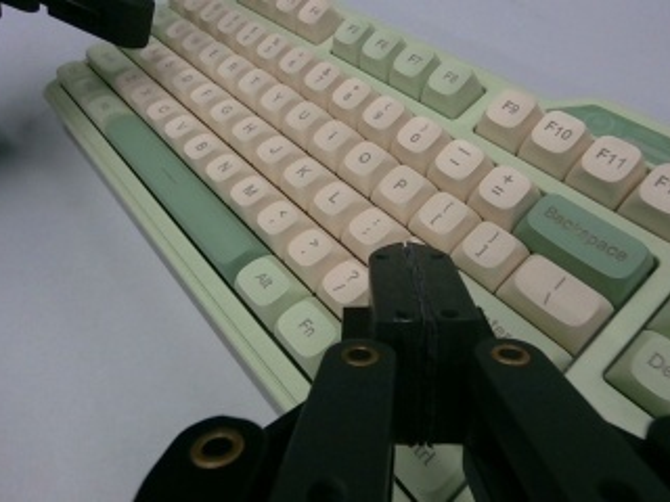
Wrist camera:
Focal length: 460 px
**Question:** How far back is the spot at pixel (308, 143) relative to the spot at pixel (243, 333), as seen by the camera?
**Answer:** 1.4 inches

**Question:** Of the spot at pixel (139, 310) and the spot at pixel (509, 222), which is a longer way from the camera?
**Answer:** the spot at pixel (139, 310)

**Question:** Give me the depth of the Backspace key at (585, 243).
**Answer:** 4.9 inches

**Question:** Please report the distance between the lens and the spot at pixel (524, 147).
**Answer:** 5.9 inches

**Question:** I want to know how far the spot at pixel (220, 147) is from the camera.
**Answer:** 7.5 inches

**Question:** Not the pixel distance, the real one: how far is the Backspace key at (585, 243) from the spot at pixel (509, 222)?
**Answer:** 0.9 inches

